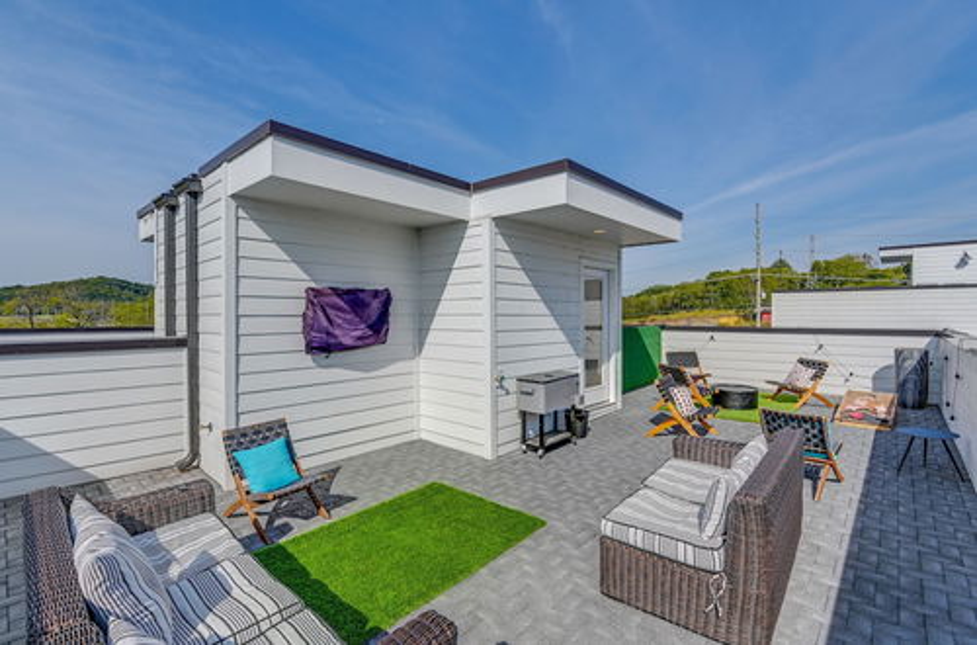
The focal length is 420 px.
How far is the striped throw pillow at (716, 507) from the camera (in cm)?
246.5
